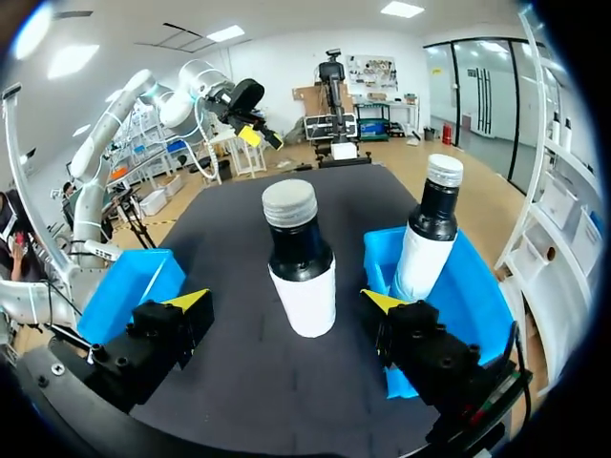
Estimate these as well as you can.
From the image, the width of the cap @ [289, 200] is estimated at 3.7 cm.
